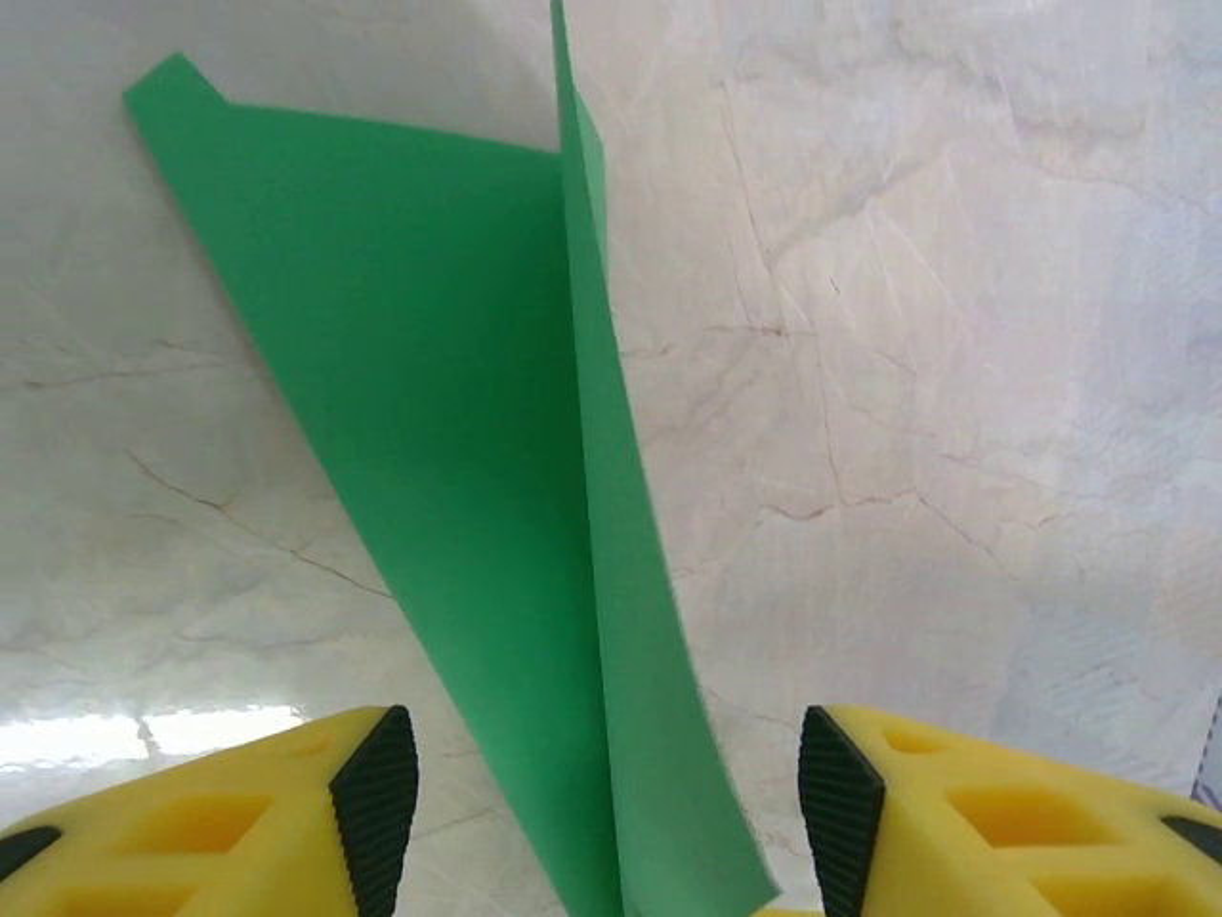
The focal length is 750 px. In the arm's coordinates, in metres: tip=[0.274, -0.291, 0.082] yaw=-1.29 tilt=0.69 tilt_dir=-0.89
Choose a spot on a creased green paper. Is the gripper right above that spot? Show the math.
Creased green paper: pixel (413, 276)
Going straight down, the gripper lands at: (404, 594)
Gap right in the image ≈ 0.006 m
Gap up in the image ≈ 0.059 m
Image right, in the arm's axes = (cos(yaw), sin(yaw)) = (cos(-1.29), sin(-1.29)) = (0.277, -0.961)
Image up, in the arm's axes = (-sin(yaw), cos(yaw)) = (0.961, 0.277)
Move = gap right · image right + gap up · image up = 0.006 · (0.277, -0.961) + 0.059 · (0.961, 0.277) = (0.058, 0.011) m
Target = tip + move = (0.274, -0.291) + (0.058, 0.011) = (0.332, -0.280) m
Distance to move = √(0.058² + 0.011²) = 0.059 m
Lined up (within 0.02 m)? 0.059 ≥ 0.02, so no
